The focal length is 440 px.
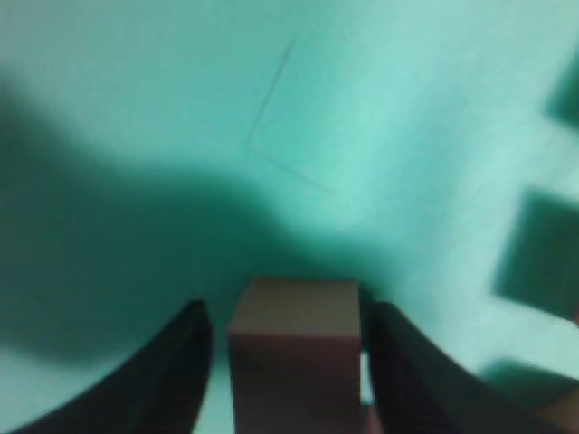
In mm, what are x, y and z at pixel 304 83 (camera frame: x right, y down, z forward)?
(3, -30, 114)

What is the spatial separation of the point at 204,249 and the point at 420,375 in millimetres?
69

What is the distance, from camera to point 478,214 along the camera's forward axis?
11.7cm

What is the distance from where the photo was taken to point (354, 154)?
0.117 metres

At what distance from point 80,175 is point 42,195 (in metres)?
0.014

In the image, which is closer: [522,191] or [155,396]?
[155,396]

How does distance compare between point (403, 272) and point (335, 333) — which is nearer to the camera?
point (335, 333)

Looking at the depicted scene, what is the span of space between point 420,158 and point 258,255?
0.169ft

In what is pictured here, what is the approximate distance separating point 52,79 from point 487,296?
0.438 feet

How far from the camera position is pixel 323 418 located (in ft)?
0.330

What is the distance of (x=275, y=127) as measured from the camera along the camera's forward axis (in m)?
0.118

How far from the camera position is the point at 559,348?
0.409 ft

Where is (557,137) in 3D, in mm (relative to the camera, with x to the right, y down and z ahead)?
(66, -15, 110)

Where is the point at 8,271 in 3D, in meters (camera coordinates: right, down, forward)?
(-0.087, 0.022, 0.138)

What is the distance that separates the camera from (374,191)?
119 mm

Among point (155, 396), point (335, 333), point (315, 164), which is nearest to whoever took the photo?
point (155, 396)

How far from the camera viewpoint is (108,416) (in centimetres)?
6.8

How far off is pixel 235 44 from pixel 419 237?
71 mm

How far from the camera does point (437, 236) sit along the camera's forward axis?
0.120 meters

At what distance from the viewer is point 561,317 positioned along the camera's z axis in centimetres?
12.1

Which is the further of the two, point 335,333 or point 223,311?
point 223,311

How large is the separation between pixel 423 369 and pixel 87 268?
0.329 ft

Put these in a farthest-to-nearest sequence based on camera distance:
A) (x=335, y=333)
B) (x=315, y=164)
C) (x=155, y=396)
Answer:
(x=315, y=164)
(x=335, y=333)
(x=155, y=396)
